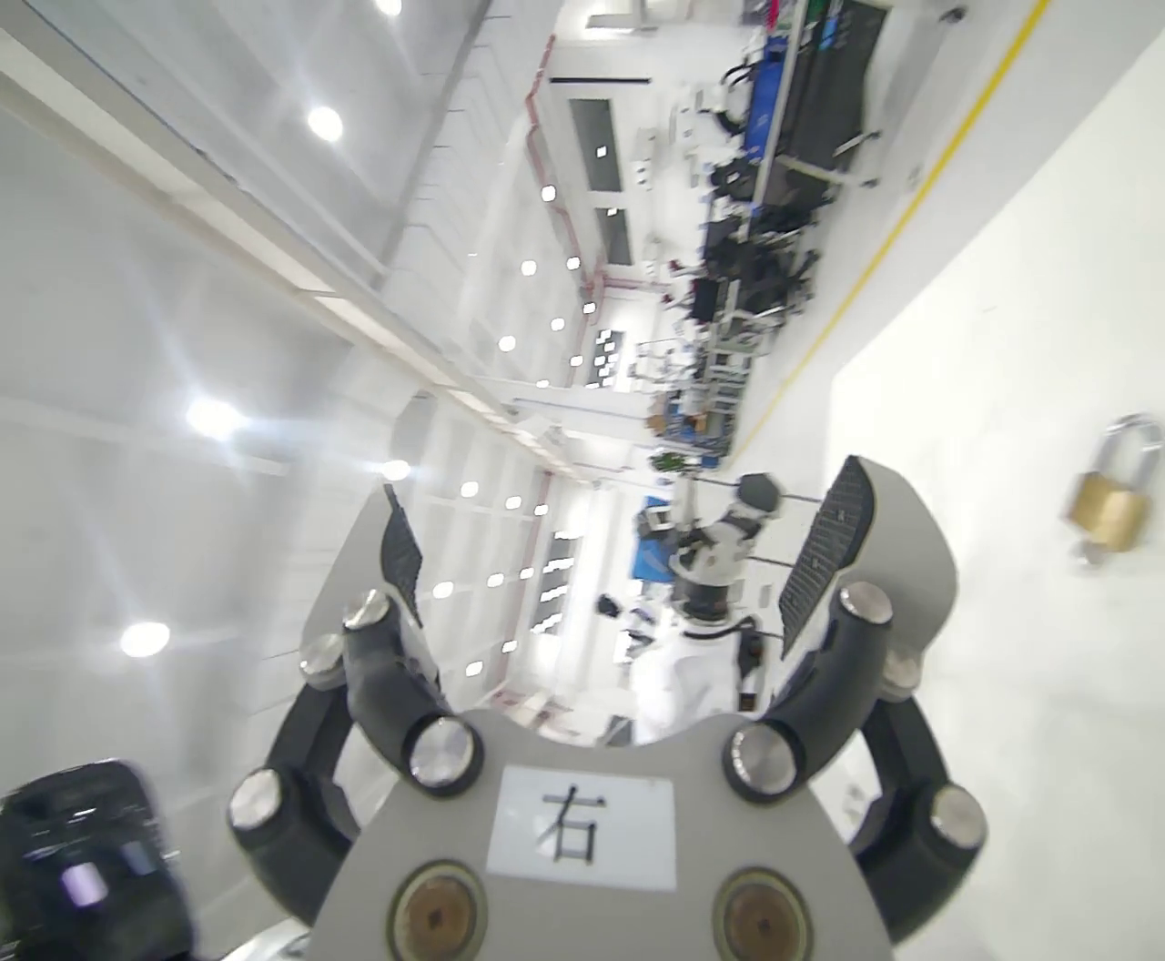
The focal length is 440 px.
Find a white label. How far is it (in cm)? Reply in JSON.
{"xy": [560, 825], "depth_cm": 6.4}
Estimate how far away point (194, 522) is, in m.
3.049
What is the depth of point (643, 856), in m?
0.060
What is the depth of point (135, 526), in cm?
264.9
